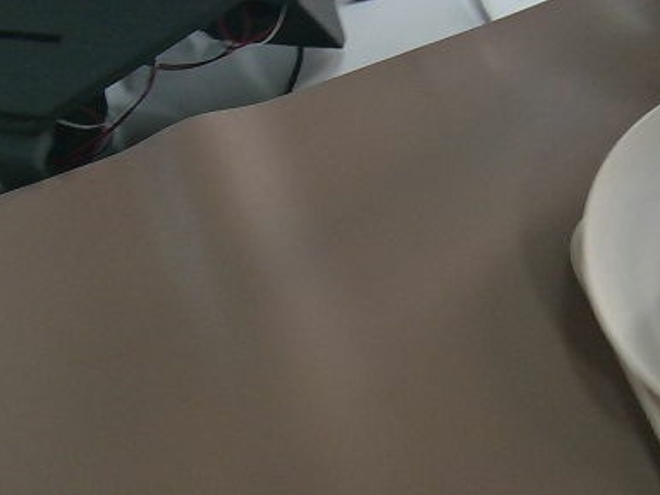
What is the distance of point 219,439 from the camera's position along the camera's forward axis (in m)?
0.440

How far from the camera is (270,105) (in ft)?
1.706

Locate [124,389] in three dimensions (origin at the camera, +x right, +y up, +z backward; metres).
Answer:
(-0.118, -0.081, -0.454)

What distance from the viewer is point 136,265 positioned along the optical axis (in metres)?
0.483

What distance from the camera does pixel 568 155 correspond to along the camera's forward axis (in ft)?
1.618

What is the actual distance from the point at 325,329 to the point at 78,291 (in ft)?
0.497

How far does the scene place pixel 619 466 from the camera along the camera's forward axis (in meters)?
0.416

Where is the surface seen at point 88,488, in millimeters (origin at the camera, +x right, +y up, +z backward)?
(-134, -134, -434)

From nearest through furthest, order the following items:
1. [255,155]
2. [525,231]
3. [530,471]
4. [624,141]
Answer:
[530,471] → [624,141] → [525,231] → [255,155]

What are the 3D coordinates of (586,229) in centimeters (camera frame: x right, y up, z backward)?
(13.7, 0.9, -42.7)

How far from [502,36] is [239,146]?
0.604 feet

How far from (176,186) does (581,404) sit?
27.3 cm

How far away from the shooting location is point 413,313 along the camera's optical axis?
0.453 meters

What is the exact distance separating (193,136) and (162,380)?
0.520 feet

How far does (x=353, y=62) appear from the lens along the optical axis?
0.654 m

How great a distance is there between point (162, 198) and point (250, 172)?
5.7 centimetres

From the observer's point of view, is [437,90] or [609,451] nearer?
[609,451]

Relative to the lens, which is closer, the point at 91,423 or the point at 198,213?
the point at 91,423

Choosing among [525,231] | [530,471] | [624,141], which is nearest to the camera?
[530,471]

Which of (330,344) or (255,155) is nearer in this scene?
(330,344)

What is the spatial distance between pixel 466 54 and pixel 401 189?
4.15 inches

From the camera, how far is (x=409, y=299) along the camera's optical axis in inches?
17.99

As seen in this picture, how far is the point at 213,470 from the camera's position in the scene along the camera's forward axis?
0.434 m
